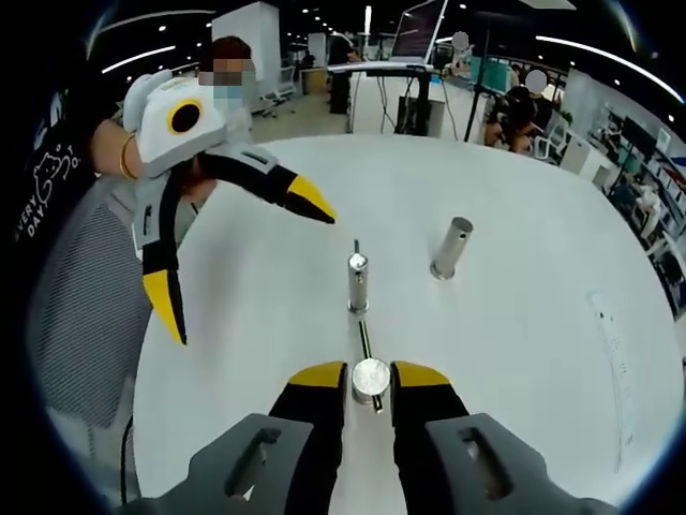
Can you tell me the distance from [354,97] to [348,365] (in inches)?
78.10

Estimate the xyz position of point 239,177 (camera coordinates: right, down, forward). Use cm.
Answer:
(-9.9, -7.1, 16.4)

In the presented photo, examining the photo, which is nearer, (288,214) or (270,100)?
(288,214)

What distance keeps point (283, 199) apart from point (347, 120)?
3.21 meters

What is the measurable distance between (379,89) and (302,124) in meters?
1.63

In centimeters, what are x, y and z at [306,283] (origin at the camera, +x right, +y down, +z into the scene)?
(-4.9, 2.1, 21.3)

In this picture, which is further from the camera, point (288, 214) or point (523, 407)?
point (288, 214)

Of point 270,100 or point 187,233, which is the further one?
point 270,100

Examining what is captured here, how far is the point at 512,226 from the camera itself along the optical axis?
0.27 meters

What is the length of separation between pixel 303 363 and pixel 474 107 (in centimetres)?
186.0

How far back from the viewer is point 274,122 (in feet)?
9.42

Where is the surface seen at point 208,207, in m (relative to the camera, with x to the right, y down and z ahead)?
(-0.235, -0.086, 0.297)

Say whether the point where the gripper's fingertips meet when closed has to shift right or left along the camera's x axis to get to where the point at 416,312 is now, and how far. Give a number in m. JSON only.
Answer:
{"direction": "right", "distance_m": 0.048}

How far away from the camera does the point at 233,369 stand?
157 mm

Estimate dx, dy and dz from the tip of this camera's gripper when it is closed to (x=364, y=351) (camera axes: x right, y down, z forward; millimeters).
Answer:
(2, 9, 44)

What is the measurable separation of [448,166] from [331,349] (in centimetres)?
36.3

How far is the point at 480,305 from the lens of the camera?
19.6 centimetres

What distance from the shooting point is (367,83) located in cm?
141.6

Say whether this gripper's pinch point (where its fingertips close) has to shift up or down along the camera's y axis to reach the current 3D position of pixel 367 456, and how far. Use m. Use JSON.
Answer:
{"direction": "down", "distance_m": 0.077}

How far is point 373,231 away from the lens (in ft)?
0.84

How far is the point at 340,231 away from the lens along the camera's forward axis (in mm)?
257

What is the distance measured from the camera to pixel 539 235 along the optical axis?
0.856 feet

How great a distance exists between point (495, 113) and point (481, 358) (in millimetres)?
2351

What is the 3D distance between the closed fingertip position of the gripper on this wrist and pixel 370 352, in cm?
4.6

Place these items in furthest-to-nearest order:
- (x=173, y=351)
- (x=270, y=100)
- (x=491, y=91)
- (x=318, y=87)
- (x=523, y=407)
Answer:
(x=318, y=87) → (x=270, y=100) → (x=491, y=91) → (x=173, y=351) → (x=523, y=407)

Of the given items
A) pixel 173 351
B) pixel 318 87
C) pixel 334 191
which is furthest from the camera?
pixel 318 87

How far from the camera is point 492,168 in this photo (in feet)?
1.25
